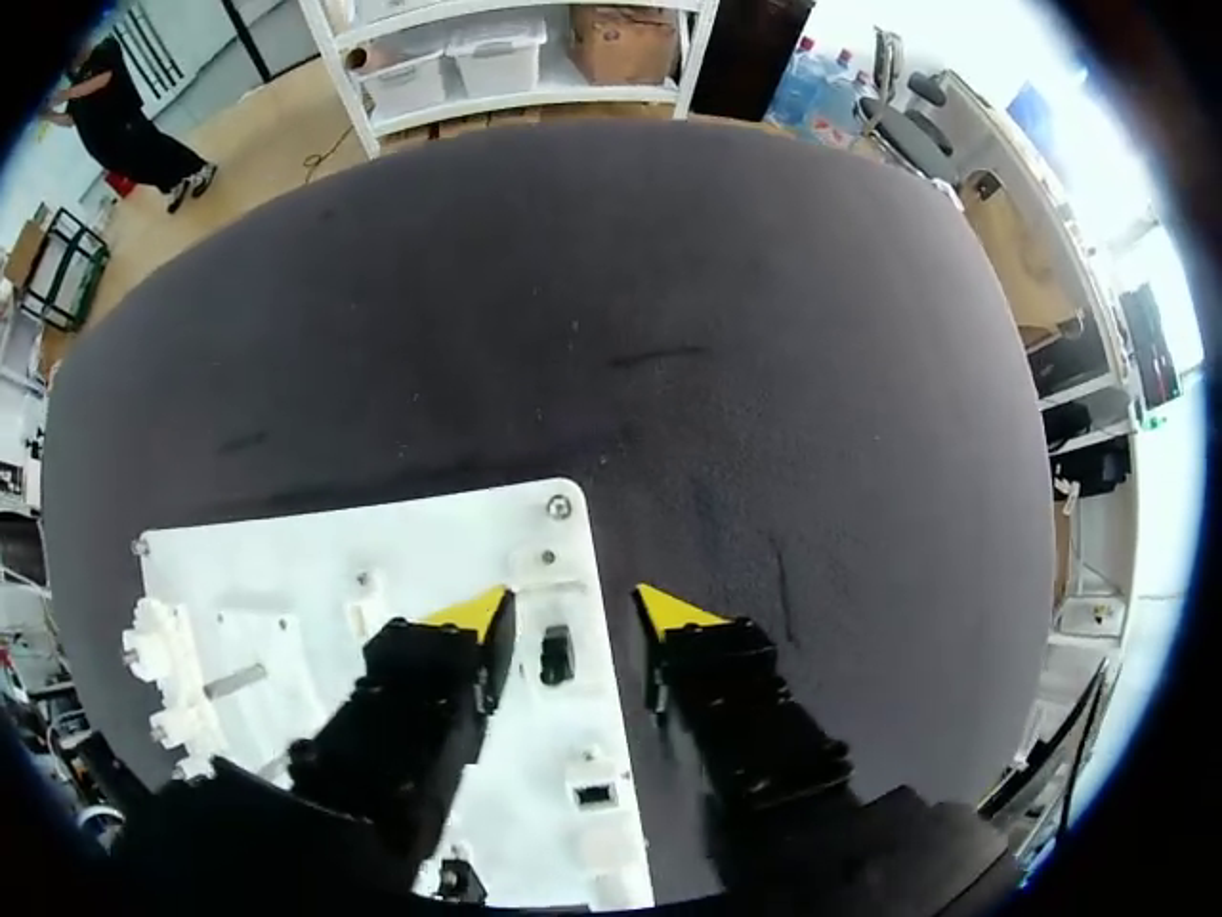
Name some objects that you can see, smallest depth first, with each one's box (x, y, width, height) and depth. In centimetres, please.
- cardboard box: [380, 124, 53, 31], 95.2 cm
- cardboard box: [437, 115, 52, 24], 95.6 cm
- cardboard box: [489, 107, 53, 19], 96.8 cm

